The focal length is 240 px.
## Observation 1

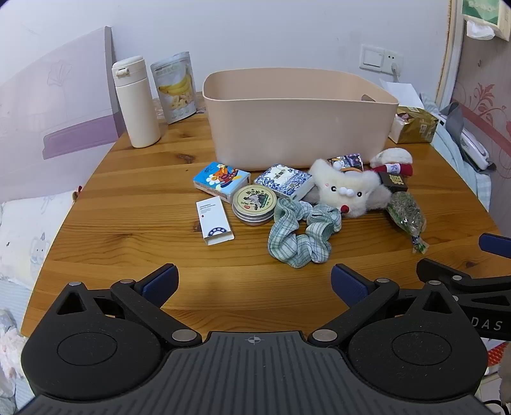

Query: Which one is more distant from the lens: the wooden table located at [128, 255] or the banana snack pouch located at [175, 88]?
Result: The banana snack pouch
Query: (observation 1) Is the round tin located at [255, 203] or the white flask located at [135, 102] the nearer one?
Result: The round tin
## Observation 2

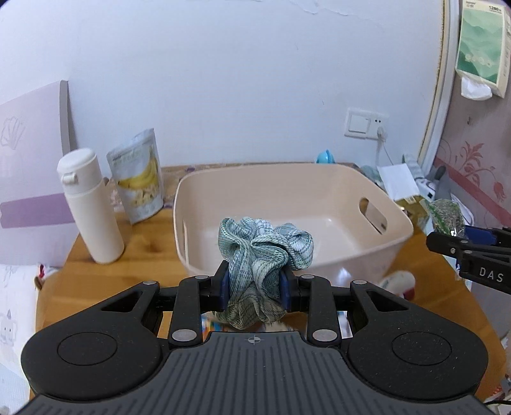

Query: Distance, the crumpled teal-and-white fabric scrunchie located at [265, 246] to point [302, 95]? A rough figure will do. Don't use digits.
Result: Fifty-five centimetres
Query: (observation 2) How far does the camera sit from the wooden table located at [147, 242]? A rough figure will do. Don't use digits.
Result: Thirty-seven centimetres
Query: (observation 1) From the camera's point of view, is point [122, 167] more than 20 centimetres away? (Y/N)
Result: Y
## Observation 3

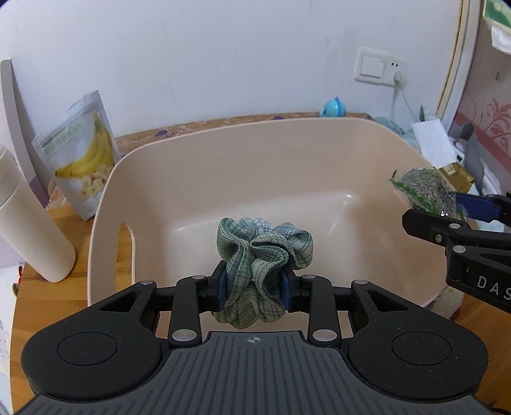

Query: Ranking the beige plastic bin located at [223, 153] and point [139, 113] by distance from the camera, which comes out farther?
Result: Point [139, 113]
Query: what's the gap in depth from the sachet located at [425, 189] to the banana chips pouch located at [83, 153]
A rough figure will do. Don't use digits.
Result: Eleven centimetres
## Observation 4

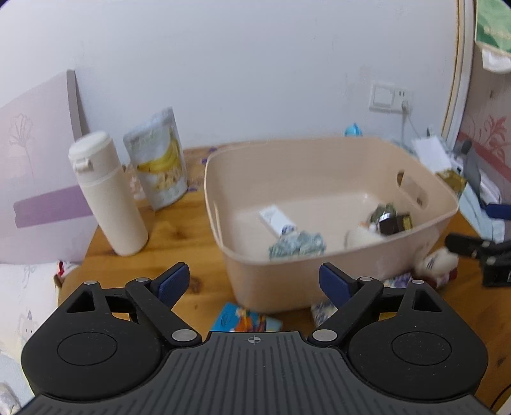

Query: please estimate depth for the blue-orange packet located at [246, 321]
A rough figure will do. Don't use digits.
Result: Twenty-two centimetres
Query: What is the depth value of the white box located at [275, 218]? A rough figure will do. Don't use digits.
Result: Thirty-five centimetres
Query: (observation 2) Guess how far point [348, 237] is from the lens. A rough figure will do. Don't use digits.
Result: Forty centimetres
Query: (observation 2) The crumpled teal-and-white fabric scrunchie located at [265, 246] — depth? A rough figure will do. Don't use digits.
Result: Thirteen centimetres
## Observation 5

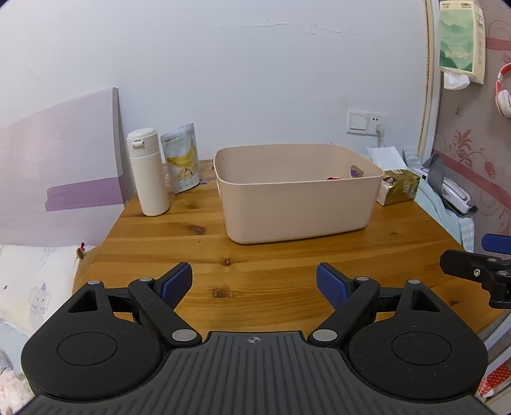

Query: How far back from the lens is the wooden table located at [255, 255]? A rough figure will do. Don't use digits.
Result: Thirty-seven centimetres
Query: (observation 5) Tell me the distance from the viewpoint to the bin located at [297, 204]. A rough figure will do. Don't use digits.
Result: Thirty-four centimetres
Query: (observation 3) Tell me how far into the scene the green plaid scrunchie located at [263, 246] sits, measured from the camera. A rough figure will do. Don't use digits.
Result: Thirteen centimetres
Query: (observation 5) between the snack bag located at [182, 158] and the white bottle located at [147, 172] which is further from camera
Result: The snack bag
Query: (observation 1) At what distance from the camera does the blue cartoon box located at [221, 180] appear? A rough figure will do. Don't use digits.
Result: Thirty centimetres
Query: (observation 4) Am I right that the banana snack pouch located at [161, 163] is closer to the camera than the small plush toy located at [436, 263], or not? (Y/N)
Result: N
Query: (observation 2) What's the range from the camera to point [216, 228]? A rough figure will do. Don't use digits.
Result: Thirty-nine centimetres
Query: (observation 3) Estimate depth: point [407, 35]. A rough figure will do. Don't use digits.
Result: Thirty-eight centimetres
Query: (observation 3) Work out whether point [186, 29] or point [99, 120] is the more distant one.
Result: Point [186, 29]
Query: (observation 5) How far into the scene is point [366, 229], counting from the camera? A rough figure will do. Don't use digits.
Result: Forty-two centimetres
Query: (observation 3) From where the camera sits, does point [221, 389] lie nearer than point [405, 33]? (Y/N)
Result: Y
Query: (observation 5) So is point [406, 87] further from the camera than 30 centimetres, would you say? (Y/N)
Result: Y
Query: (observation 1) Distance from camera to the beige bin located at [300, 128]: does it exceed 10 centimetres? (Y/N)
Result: Y
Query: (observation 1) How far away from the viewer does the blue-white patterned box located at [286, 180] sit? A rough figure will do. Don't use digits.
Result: Twenty-eight centimetres
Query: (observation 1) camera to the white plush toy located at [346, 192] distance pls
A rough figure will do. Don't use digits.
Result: Twenty-five centimetres
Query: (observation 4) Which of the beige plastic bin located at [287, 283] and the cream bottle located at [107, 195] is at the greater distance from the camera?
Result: The cream bottle
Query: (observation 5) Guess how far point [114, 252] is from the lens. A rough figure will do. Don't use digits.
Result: Thirty-seven centimetres
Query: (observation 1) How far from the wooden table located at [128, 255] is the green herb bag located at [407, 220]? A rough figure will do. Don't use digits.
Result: Thirty-three centimetres
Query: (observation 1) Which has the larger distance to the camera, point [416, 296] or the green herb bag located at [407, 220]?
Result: The green herb bag located at [407, 220]
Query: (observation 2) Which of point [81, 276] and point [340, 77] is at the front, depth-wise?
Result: Point [81, 276]
